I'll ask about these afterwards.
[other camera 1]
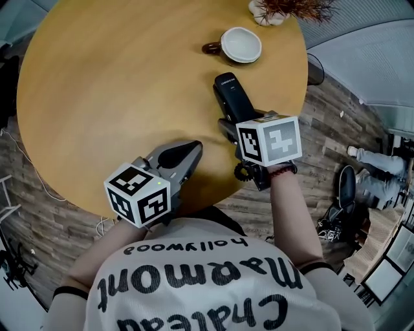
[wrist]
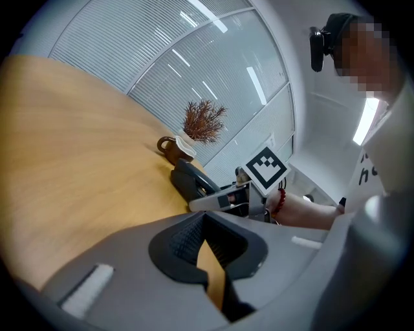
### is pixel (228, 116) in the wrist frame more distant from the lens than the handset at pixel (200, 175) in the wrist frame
yes

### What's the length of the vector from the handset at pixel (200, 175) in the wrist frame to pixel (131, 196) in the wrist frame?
13.3cm

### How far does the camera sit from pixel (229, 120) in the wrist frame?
95.7cm

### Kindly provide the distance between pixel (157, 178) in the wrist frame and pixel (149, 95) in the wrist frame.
75.3cm

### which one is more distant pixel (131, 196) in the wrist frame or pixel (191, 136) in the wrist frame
pixel (191, 136) in the wrist frame

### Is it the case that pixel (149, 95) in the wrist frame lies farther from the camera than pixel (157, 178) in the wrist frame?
yes

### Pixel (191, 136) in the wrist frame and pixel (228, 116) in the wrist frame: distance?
68.7cm

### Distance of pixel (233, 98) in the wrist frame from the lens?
83.2cm

